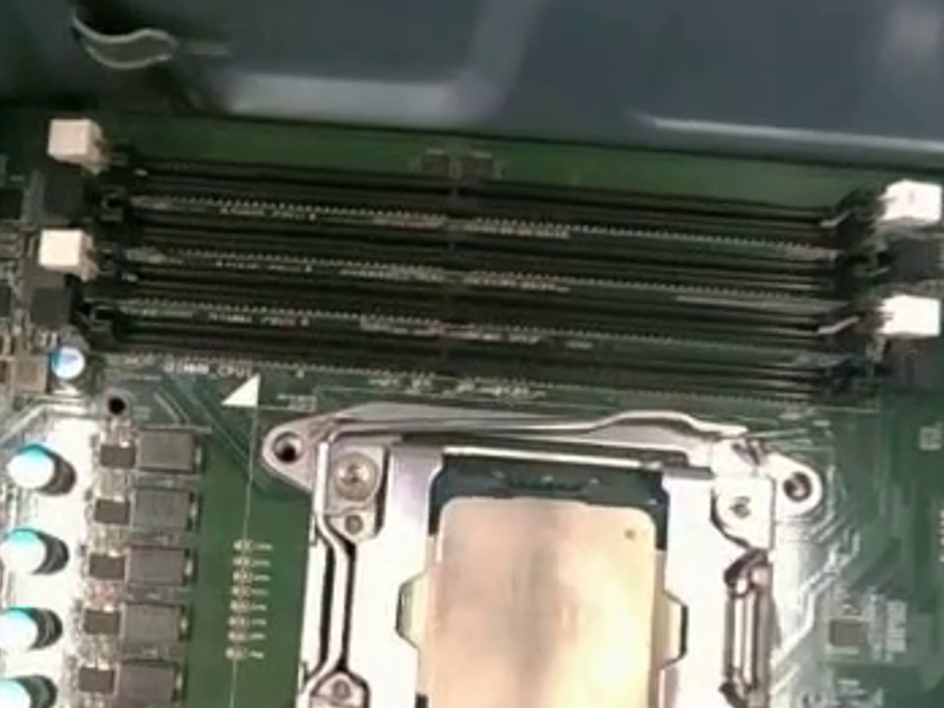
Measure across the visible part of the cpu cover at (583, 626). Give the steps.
True size ~ 8.4 cm
Opposite edges: (305, 614), (780, 635)
Size in pixels = sqrt((780 - 305)**2 + (635 - 614)**2) = 475 px
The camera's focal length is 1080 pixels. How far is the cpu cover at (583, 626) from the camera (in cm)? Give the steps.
Distance from the camera = focal length * true size / size in pixels = 1080 * 8.4 / 475 = 19.1 cm
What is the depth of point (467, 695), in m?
0.19
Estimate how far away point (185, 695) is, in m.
0.19
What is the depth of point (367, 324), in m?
0.20
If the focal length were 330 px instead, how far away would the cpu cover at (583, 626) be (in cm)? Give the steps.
Distance from the camera = focal length * true size / size in pixels = 330 * 8.4 / 475 = 5.8 cm
